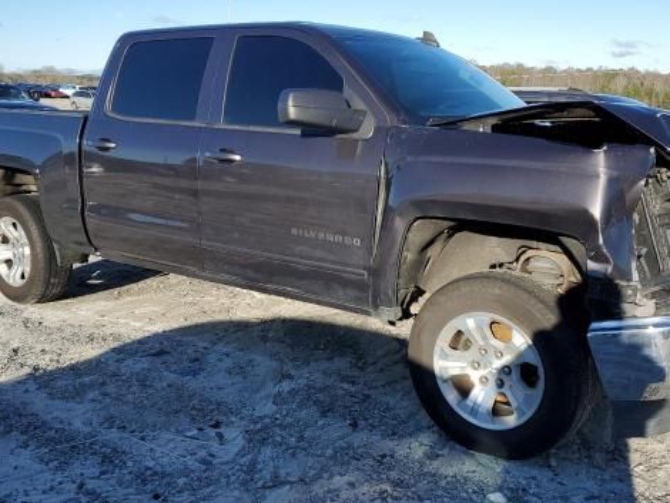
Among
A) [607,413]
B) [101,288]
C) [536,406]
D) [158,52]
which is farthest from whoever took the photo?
[101,288]

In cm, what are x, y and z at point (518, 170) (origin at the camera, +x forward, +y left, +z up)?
(308, -80, 35)

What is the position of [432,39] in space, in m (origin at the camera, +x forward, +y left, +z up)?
(5.22, -0.72, 1.55)

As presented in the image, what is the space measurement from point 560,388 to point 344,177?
1.48 meters

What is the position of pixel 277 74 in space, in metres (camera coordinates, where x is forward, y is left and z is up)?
(4.14, 0.33, 1.02)

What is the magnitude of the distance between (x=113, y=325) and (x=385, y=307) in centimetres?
249

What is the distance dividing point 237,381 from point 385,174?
160 centimetres

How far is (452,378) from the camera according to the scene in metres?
3.43

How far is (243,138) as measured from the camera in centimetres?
411

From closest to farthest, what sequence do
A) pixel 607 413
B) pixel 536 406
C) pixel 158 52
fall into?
pixel 536 406
pixel 607 413
pixel 158 52

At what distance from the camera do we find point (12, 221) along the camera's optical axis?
18.5 feet

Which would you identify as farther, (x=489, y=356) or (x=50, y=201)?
(x=50, y=201)

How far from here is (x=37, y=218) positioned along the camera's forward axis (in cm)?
548

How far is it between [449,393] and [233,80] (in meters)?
2.25

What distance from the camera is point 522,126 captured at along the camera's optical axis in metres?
3.53

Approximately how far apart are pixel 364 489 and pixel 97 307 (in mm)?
3417

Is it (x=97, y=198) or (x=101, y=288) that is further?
(x=101, y=288)

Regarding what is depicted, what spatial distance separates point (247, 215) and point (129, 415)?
1.26 metres

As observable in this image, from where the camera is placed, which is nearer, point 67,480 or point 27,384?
point 67,480

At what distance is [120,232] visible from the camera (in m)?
4.83

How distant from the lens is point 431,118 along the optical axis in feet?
12.1

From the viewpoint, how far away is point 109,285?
254 inches

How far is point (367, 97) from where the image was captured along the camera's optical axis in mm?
3685
